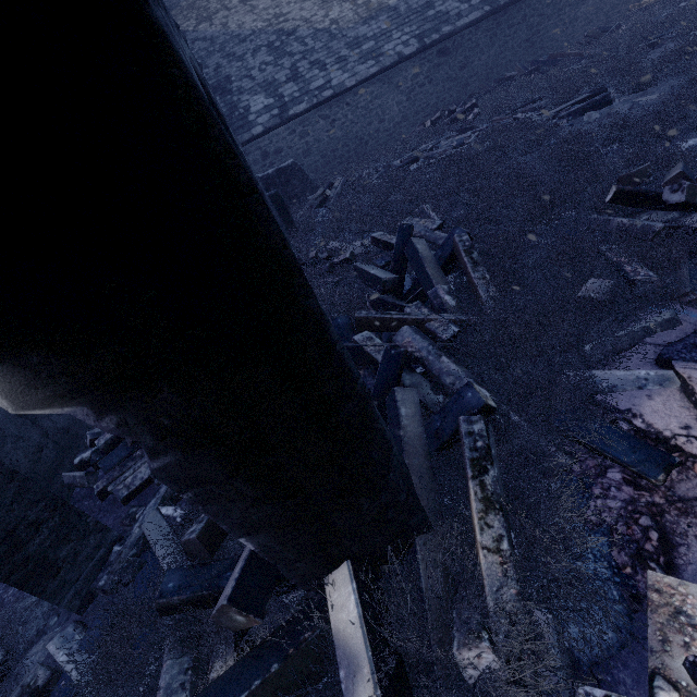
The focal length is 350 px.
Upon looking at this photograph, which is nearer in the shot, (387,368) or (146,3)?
(146,3)

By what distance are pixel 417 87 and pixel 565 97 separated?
24.5 feet

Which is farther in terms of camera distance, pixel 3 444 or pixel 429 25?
pixel 429 25

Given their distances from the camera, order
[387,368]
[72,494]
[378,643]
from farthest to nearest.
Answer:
[72,494] > [387,368] > [378,643]

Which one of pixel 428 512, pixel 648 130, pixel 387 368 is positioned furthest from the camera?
pixel 648 130

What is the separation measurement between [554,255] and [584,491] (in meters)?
2.34

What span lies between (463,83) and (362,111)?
4736mm

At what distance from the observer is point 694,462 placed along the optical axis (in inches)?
79.9

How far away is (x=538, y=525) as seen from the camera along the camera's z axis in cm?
201

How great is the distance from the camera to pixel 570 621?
156 centimetres

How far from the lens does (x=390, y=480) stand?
5.87ft

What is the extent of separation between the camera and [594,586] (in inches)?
70.4

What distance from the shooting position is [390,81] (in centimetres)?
1395

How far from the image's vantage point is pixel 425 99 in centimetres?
1465

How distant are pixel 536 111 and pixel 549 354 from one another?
1048cm

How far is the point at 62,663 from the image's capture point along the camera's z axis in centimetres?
254

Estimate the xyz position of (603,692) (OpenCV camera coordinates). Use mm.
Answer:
(1094, 1472, 1493)

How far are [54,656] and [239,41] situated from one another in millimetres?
19102

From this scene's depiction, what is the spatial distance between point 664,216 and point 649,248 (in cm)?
85

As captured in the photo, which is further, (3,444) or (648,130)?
(648,130)

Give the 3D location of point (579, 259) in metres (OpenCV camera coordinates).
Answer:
(2.33, -0.90, 3.52)

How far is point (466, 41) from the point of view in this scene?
14.2m

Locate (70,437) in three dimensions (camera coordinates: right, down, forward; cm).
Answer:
(-404, 129, 506)
